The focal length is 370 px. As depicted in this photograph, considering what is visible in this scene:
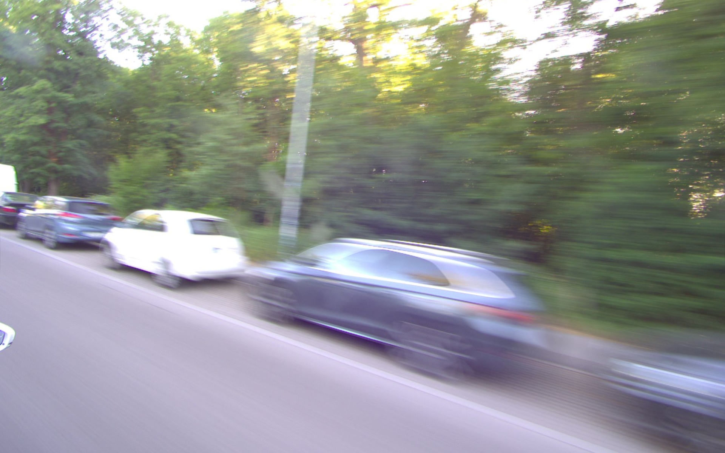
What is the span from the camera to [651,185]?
24.0 ft

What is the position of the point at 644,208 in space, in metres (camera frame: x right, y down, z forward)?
(5.58, -0.53, 7.41)

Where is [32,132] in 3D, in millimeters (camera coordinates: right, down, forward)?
(-19636, -5945, 22043)

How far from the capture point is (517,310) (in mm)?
4053

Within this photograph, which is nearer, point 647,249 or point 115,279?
point 647,249

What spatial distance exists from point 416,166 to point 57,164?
82.7ft

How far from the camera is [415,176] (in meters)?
9.41

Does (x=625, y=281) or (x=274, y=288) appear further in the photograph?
(x=625, y=281)

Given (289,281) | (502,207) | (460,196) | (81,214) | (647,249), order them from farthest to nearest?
(81,214)
(460,196)
(502,207)
(647,249)
(289,281)

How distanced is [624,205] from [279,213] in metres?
14.8

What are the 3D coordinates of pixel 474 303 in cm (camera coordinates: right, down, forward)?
(124, 73, 421)

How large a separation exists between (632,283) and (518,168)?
5.98 metres

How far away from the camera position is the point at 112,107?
104 feet

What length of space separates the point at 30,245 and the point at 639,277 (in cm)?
1579

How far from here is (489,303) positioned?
411cm

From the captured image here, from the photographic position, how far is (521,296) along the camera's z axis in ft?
13.7

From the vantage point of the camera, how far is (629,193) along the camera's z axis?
8.11 m

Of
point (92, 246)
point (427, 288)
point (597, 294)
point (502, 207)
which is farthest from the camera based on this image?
point (92, 246)

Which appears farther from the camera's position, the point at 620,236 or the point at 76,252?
the point at 76,252

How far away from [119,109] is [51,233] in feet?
99.2

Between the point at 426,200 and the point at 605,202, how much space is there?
14.6 ft

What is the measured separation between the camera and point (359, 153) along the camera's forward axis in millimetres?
11671

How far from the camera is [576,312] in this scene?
7657 mm
